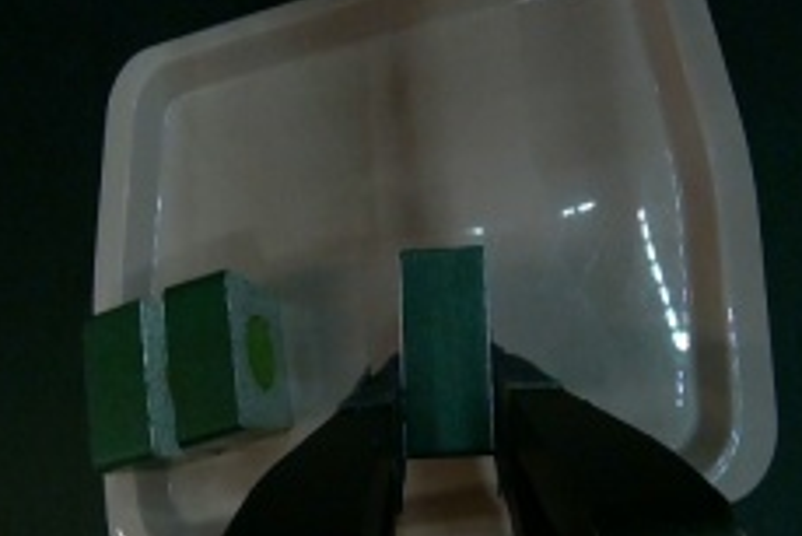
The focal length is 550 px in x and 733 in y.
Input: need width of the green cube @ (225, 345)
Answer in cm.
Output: 3.6 cm
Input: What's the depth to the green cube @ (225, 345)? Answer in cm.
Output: 16.5 cm
